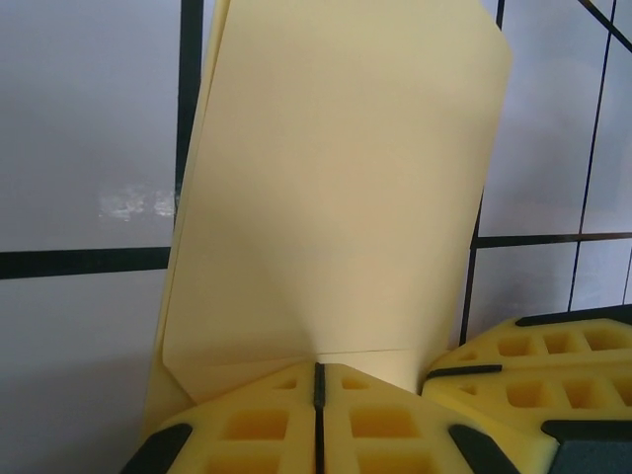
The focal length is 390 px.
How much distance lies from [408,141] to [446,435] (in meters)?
0.073

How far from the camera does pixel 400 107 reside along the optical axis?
4.00 inches

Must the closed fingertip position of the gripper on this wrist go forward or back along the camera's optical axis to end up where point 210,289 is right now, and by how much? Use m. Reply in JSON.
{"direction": "back", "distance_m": 0.018}

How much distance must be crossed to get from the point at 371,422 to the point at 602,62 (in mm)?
205

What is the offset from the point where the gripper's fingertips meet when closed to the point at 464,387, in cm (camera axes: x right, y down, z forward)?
(4.2, 0.9, 1.9)

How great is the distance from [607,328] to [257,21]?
0.126 meters

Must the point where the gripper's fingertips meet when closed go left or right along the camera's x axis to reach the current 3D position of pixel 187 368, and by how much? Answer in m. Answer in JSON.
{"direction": "left", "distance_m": 0.026}

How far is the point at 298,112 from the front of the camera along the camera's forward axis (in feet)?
0.271

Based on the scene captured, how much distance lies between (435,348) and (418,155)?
2.45 inches

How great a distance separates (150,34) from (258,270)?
4.7cm

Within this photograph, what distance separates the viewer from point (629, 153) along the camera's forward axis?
0.746 feet

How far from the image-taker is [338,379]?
0.081m

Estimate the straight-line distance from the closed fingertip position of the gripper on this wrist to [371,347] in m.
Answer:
0.020

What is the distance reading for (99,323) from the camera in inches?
2.53

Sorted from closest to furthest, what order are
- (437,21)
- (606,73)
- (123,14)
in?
(123,14) < (437,21) < (606,73)

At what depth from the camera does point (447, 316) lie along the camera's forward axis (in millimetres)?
128

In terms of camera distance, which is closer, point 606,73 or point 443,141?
point 443,141

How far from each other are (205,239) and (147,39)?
0.035m

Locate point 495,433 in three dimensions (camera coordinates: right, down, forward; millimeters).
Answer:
(46, 50, 99)

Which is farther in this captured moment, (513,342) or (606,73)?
(606,73)

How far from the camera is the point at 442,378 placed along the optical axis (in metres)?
0.119

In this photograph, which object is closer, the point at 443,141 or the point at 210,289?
the point at 210,289

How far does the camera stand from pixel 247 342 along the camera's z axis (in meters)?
0.083

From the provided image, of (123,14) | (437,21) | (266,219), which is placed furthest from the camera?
(437,21)

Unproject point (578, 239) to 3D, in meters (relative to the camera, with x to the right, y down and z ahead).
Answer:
(0.132, 0.000, 0.194)

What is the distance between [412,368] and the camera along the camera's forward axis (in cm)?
12.0

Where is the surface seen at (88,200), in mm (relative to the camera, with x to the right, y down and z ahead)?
(-36, -6, 61)
